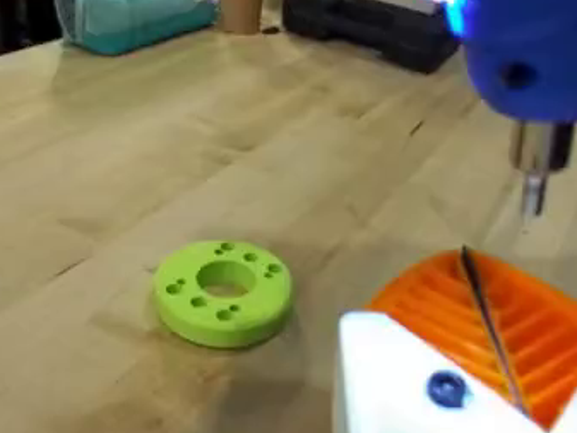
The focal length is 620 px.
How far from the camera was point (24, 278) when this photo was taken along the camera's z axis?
415mm

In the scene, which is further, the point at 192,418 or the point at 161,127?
the point at 161,127

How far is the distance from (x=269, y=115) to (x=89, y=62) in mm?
222

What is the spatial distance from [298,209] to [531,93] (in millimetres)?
416

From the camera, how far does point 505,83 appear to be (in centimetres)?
11.2

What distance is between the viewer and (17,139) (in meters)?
0.561

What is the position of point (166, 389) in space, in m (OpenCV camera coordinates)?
(-0.069, 0.098, 0.354)

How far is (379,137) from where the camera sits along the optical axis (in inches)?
25.85

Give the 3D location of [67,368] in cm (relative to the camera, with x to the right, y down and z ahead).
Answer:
(-12.5, 8.7, 35.7)

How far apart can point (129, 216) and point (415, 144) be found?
0.317 meters

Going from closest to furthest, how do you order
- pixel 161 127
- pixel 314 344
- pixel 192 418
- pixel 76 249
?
pixel 192 418, pixel 314 344, pixel 76 249, pixel 161 127

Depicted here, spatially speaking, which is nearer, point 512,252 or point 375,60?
point 512,252

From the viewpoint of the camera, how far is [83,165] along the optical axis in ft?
1.767

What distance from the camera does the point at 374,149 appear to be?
63.2cm

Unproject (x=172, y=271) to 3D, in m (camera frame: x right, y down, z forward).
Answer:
(-0.075, 0.036, 0.407)

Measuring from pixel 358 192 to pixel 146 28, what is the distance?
1.233 feet

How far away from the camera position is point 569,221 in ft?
1.850

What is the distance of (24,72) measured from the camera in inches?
26.62

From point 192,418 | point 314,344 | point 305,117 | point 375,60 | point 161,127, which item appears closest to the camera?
point 192,418

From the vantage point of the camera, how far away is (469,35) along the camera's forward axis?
0.362ft

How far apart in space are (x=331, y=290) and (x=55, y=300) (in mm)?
183

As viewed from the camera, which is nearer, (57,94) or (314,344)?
(314,344)

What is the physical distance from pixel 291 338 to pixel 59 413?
0.143 m
